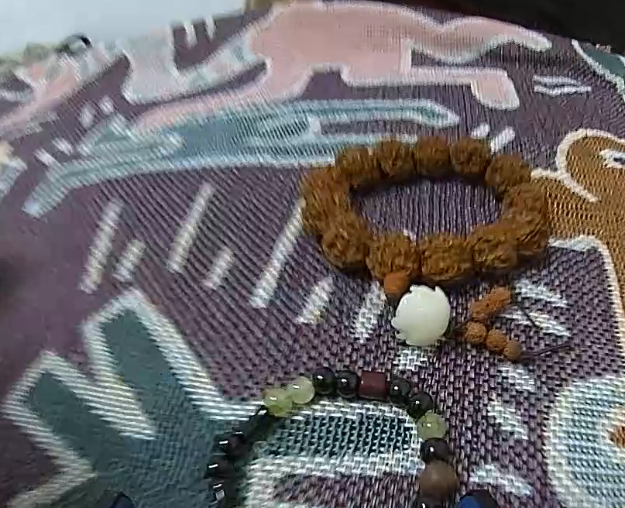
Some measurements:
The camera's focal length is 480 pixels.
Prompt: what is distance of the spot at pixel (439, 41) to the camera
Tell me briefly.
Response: Roughly 308 millimeters from the viewpoint.

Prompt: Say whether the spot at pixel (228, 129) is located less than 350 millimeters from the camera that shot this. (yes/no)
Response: Yes

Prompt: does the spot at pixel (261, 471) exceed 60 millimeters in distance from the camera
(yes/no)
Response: Yes

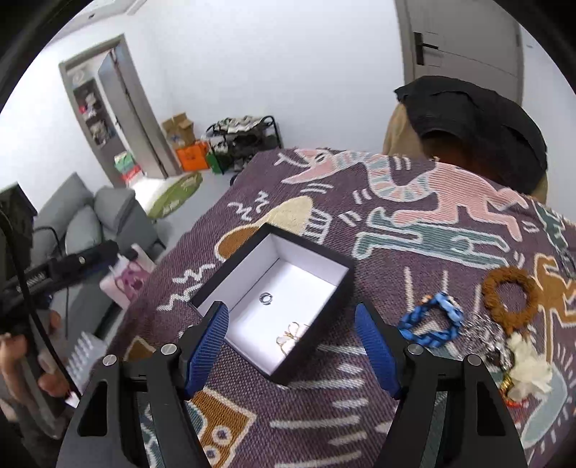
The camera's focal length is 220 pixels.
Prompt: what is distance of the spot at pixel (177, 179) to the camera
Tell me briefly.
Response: Roughly 2315 millimeters from the viewpoint.

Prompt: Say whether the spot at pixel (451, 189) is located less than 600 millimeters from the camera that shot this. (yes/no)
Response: Yes

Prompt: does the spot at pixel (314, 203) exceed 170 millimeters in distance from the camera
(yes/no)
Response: Yes

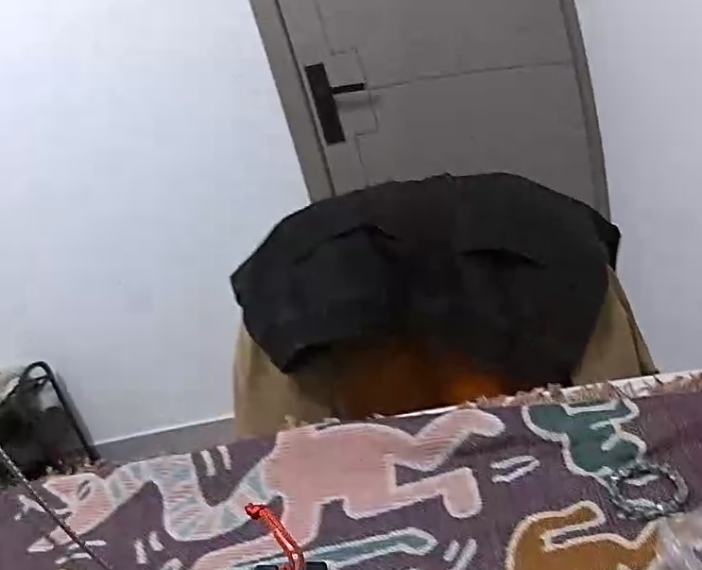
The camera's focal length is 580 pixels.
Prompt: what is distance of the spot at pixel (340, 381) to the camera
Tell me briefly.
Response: Roughly 720 millimeters from the viewpoint.

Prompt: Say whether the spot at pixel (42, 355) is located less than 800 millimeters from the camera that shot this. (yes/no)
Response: No

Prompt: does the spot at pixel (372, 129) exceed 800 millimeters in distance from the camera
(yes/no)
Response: Yes

